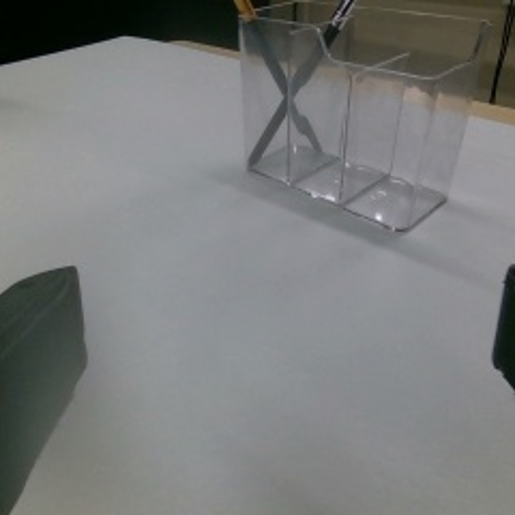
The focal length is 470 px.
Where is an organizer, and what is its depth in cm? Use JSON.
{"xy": [357, 101], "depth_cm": 23.7}
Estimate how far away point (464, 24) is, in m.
0.24
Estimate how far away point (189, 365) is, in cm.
18.9
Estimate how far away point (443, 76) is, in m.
0.21
